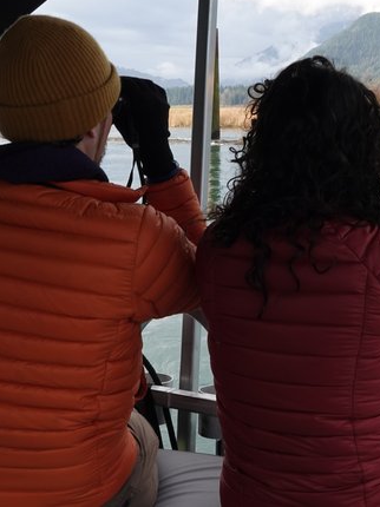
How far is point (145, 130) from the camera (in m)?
1.690
